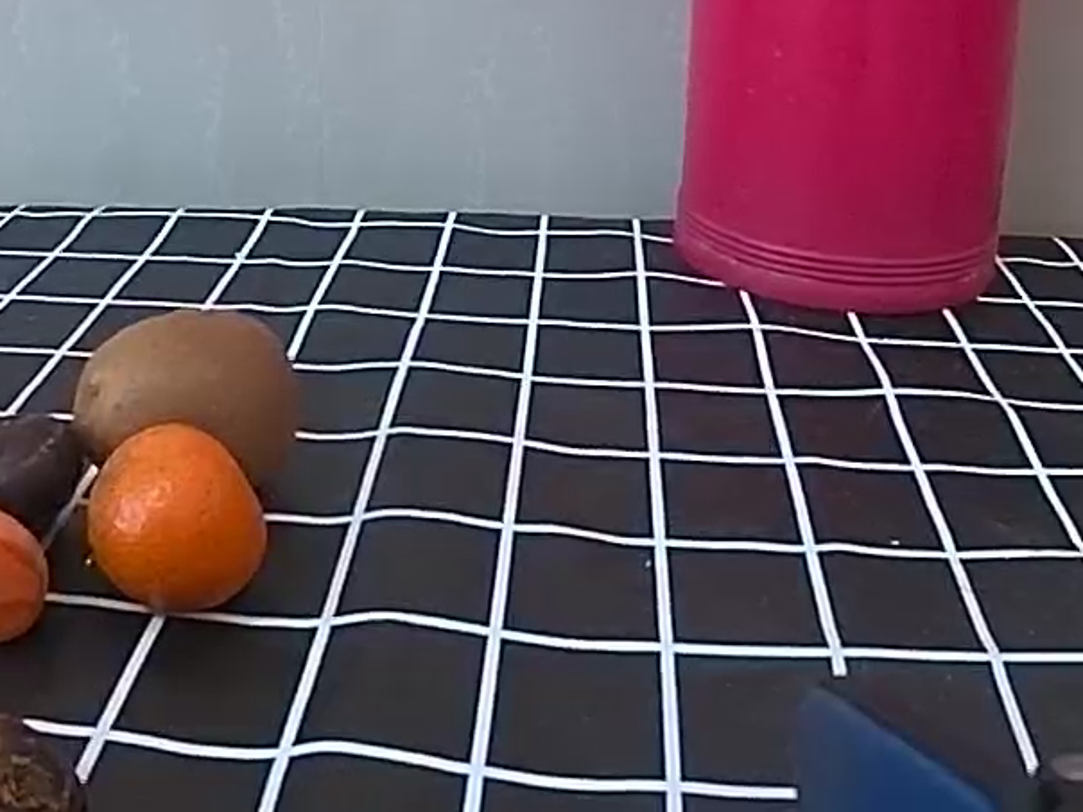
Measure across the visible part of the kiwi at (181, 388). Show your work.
Physical size ≈ 5.5 cm
Opposite edges: (84, 370), (297, 410)
Size in pixels = √((297 − 84)² + (410 − 370)²) = 217 px
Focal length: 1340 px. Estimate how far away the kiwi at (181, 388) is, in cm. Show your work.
Distance from the camera = focal length × physical size ÷ size in pixels = 1340 × 5.5 ÷ 217 = 34.0 cm
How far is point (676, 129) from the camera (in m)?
0.578
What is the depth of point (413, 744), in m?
0.263
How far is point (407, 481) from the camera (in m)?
0.362
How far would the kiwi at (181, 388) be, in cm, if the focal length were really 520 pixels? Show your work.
Distance from the camera = focal length × physical size ÷ size in pixels = 520 × 5.5 ÷ 217 = 13.2 cm
